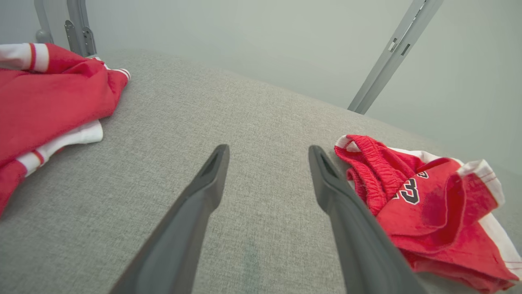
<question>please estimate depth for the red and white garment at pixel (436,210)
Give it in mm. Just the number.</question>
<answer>160</answer>
